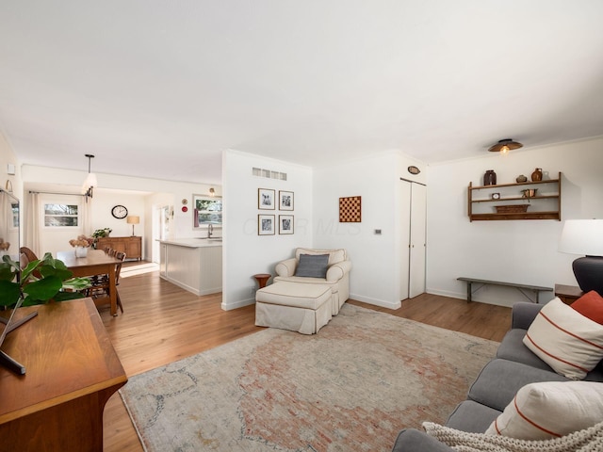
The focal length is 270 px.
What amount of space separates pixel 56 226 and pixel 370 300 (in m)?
8.91

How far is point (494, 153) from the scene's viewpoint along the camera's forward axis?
4.14 m

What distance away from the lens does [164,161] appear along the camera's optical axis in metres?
4.80

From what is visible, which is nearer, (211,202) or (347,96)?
(347,96)

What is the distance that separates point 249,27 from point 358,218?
3433 mm

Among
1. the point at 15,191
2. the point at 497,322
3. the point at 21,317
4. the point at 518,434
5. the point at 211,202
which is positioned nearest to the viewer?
the point at 518,434

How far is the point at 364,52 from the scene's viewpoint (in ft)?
5.65

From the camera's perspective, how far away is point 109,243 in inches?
321

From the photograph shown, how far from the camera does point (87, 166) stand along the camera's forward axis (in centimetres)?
511

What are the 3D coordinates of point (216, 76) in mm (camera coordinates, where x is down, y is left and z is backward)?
(-1117, 638, -2021)

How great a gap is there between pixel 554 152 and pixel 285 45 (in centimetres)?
415

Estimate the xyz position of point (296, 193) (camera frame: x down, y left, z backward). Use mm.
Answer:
(-603, 96, -5012)

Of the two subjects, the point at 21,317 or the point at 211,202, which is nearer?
the point at 21,317

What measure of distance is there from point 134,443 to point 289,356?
4.44 ft

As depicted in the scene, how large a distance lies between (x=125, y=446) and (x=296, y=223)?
380 cm

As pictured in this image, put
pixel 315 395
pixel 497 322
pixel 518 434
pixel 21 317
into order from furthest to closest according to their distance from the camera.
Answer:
pixel 497 322
pixel 315 395
pixel 21 317
pixel 518 434

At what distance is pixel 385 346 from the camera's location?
286cm

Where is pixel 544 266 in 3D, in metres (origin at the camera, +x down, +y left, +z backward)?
(0.57, -3.48, -3.87)

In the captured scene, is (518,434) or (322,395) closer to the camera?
(518,434)

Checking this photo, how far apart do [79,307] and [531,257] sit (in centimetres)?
528

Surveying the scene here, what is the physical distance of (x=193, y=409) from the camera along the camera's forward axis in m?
1.90

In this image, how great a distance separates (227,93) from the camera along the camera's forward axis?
2277 mm

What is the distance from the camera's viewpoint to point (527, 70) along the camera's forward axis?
1.94 meters
